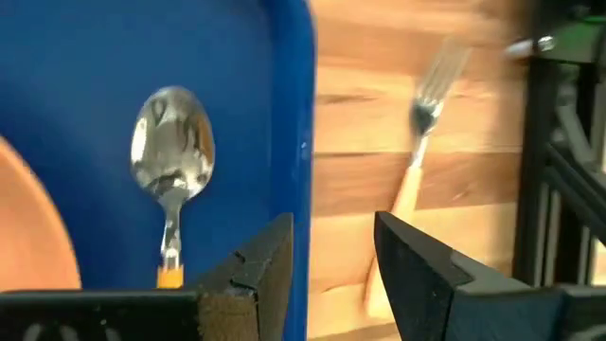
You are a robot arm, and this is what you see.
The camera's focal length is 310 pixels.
Q1. Consider two statements: the spoon near x=172, y=156 is to the right of the fork near x=421, y=134, and the spoon near x=172, y=156 is to the left of the fork near x=421, y=134. Which statement holds, the first claim or the second claim?
A1. the second claim

Q2. In a left-right mirrored copy of this photo, which side shows the fork near x=421, y=134, left or right?
A2. left

